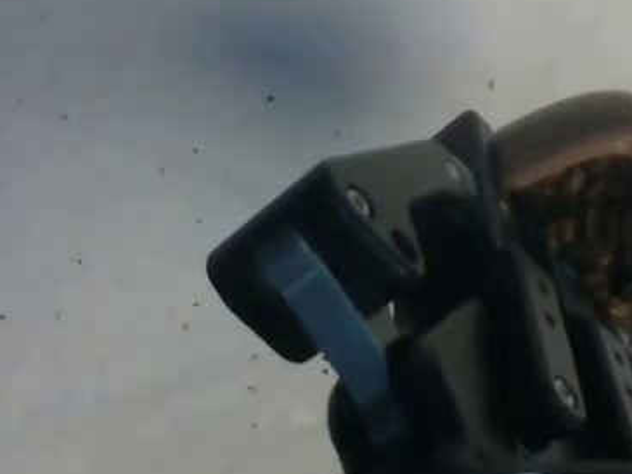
From the camera, how far is point (156, 137)?
[A] 7in
[B] 14in
Answer:
[B] 14in
how far apart point (527, 85) and point (92, 54)
[A] 3in
[B] 6in
Answer:
[B] 6in
Along the viewing direction, how far away is point (106, 12)?
[A] 24in
[B] 12in
Answer:
[B] 12in
From the camera, how far is point (92, 54)?
[A] 13in
[B] 27in
[C] 58in
Answer:
[A] 13in
